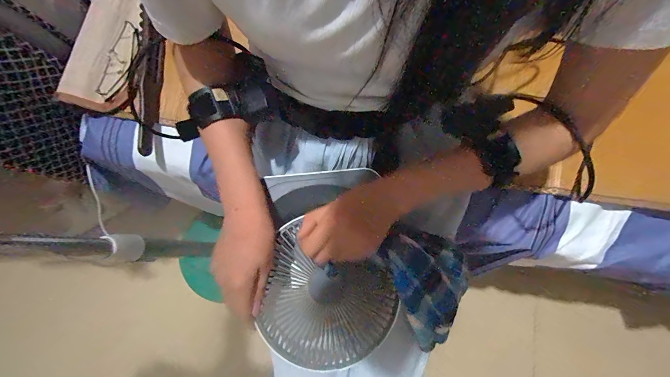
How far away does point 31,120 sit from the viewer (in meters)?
0.444

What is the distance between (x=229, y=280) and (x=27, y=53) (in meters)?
0.478

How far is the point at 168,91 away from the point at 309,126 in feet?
0.928

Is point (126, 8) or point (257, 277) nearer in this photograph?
point (257, 277)

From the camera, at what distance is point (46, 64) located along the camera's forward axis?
0.449 m

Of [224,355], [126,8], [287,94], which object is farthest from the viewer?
[224,355]

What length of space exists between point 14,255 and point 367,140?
380 mm

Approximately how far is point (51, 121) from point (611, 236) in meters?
0.916

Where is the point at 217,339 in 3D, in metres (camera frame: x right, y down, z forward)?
(-0.347, 0.447, 0.839)

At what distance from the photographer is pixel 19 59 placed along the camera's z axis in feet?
1.343

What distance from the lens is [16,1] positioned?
413 mm

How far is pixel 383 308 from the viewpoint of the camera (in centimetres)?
32.9

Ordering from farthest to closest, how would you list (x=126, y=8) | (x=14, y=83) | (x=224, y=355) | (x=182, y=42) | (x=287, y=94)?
1. (x=224, y=355)
2. (x=126, y=8)
3. (x=14, y=83)
4. (x=287, y=94)
5. (x=182, y=42)

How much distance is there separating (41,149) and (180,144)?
230 millimetres

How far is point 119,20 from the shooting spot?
485mm

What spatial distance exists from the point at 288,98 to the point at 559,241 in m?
0.456

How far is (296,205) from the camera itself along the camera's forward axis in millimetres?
339

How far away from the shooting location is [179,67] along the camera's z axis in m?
0.475

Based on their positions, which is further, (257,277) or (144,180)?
(144,180)

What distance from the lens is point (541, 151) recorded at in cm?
31.2

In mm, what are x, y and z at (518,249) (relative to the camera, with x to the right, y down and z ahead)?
(291, 97, 451)

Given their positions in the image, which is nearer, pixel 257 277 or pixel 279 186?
pixel 257 277

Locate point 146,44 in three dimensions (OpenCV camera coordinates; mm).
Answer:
(-294, -224, 444)
